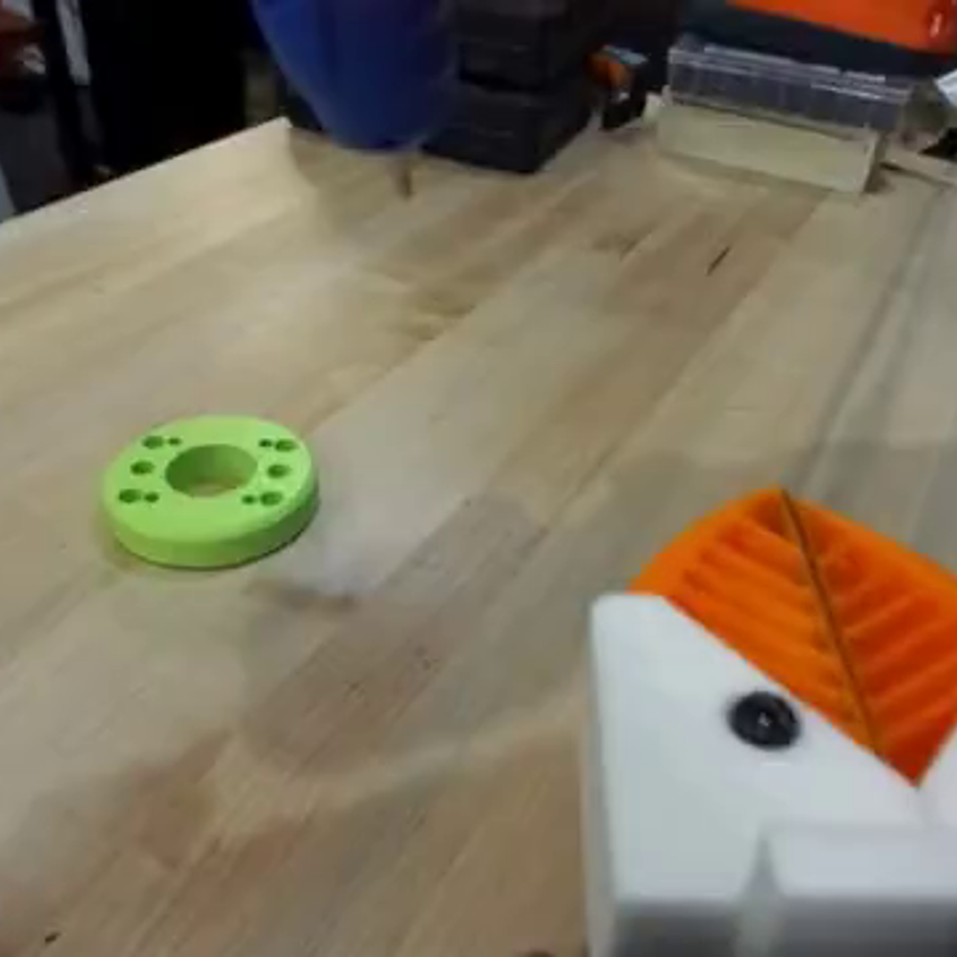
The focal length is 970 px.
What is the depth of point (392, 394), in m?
0.52
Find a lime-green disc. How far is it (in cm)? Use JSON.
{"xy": [211, 487], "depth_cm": 44.1}
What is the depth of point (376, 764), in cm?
33.5
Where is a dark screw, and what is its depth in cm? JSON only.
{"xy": [758, 719], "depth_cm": 11.3}
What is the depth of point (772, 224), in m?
0.75
